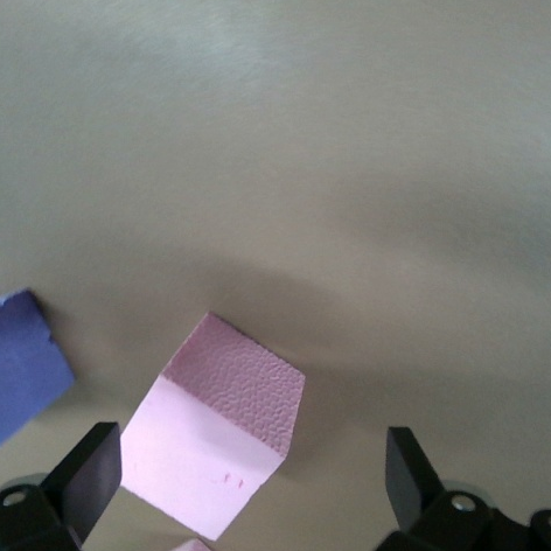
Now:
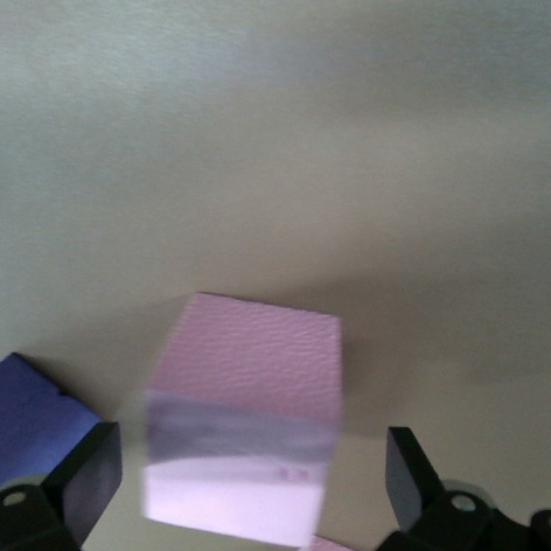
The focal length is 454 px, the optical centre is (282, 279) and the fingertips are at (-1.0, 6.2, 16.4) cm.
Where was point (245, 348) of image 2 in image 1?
[233, 372]
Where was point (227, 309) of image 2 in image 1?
[227, 335]
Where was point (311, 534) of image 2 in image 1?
[220, 533]
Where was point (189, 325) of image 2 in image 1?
[198, 336]
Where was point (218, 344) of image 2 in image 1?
[215, 362]
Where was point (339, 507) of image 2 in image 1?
[245, 522]
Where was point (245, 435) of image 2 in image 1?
[213, 438]
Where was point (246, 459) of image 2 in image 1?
[204, 456]
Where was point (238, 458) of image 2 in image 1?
[198, 453]
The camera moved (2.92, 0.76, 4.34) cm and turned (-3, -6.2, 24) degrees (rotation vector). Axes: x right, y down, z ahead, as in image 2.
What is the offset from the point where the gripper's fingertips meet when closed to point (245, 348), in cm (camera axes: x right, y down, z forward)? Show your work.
In image 1: (233, 372)
Lens distortion: small
Corrected for the turn = (233, 372) rotated by (3, 6.2, -24) degrees = (318, 350)
Parallax in x = 318 − 245 = 73 px
Pixels from centre = 318 − 282 = 36 px
Depth = (focal length × move right − pixels from centre × move ahead) / parallax = (454 × 2.92 − 36 × 4.34) / 73 = (1325.68 − 156.24) / 73 = 1169.44 / 73 = 16.0 cm
Right of the camera = (x − centre x) × depth / focal length = (245 − 282) × 16.0 / 454 = -1.3 cm
Down from the camera = (y − centre y) × depth / focal length = (348 − 279) × 16.0 / 454 = 2.4 cm
Offset = (right, down, depth) − fingertips = (-1.3, 2.4, 16.0) − (-1.0, 6.2, 16.4) = (-0.3, -3.8, -0.4) cm
Would closing now pinch that exact spot? no
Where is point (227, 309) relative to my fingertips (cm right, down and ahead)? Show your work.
In image 1: (227, 335)
Lens distortion: small
Corrected for the turn = (227, 335) rotated by (3, 6.2, -24) degrees = (297, 319)
Parallax in x = 297 − 227 = 70 px
Pixels from centre = 297 − 282 = 15 px
Depth = (focal length × move right − pixels from centre × move ahead) / parallax = (454 × 2.92 − 15 × 4.34) / 70 = (1325.68 − 65.1) / 70 = 1260.58 / 70 = 18.0 cm
Right of the camera = (x − centre x) × depth / focal length = (227 − 282) × 18.0 / 454 = -2.2 cm
Down from the camera = (y − centre y) × depth / focal length = (309 − 279) × 18.0 / 454 = 1.2 cm
Offset = (right, down, depth) − fingertips = (-2.2, 1.2, 18.0) − (-1.0, 6.2, 16.4) = (-1.2, -5.0, 1.6) cm
Would closing now pinch that exact spot? no
